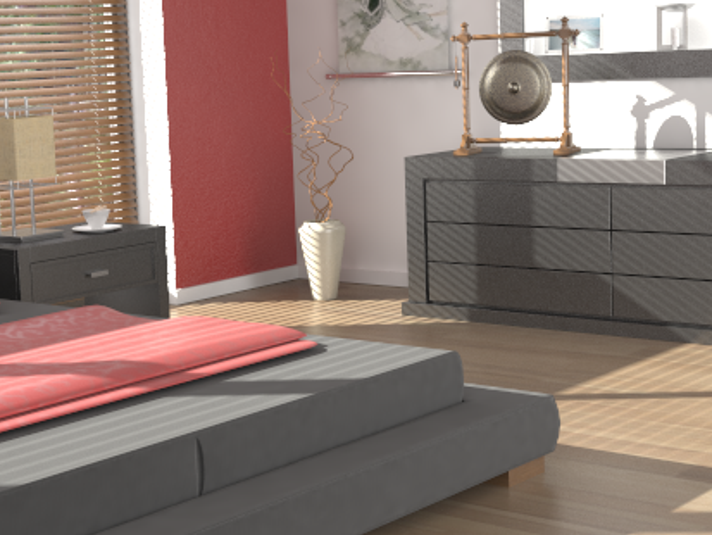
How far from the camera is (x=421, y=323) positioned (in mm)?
5733

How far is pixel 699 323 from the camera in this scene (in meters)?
5.22

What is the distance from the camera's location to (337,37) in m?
6.65

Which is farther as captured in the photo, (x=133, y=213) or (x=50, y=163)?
(x=133, y=213)

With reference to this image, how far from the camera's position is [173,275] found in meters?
6.33

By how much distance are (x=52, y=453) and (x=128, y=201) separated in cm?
362

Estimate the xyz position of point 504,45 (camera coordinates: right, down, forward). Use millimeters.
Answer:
(581, -879, 6144)

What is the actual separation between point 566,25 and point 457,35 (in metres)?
0.72

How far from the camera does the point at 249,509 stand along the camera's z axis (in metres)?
2.85

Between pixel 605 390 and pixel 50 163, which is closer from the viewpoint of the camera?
pixel 605 390

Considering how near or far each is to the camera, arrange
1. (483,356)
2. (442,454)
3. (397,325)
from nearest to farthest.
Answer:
1. (442,454)
2. (483,356)
3. (397,325)

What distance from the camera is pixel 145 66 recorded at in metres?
6.26

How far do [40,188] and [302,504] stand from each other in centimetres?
328

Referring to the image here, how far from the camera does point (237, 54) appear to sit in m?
6.55

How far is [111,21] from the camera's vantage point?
243 inches

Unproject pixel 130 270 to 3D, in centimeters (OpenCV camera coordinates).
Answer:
(-80, 1, 536)

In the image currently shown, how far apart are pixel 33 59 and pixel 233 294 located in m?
1.37

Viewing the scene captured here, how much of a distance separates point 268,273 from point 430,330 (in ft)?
4.46

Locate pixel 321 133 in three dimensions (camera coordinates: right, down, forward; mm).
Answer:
(-141, -539, 6182)

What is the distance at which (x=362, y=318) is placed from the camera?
5880mm

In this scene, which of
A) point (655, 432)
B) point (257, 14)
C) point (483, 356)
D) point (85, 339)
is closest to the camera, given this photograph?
point (85, 339)

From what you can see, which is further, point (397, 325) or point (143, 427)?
point (397, 325)

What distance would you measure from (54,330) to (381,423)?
98cm
